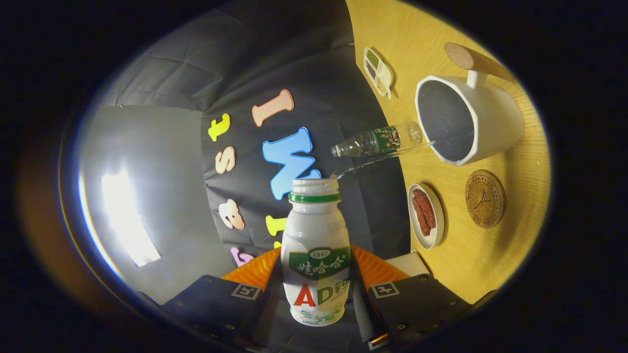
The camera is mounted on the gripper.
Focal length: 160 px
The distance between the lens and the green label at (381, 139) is 30.2 centimeters.
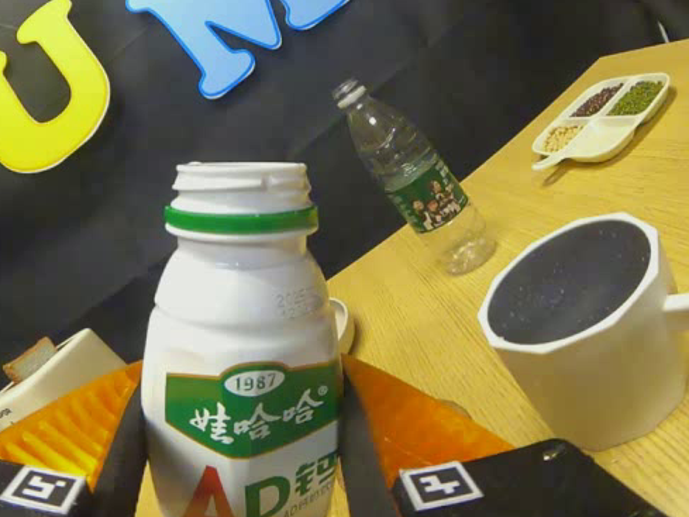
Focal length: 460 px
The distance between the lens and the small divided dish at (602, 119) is 47.7 centimeters.
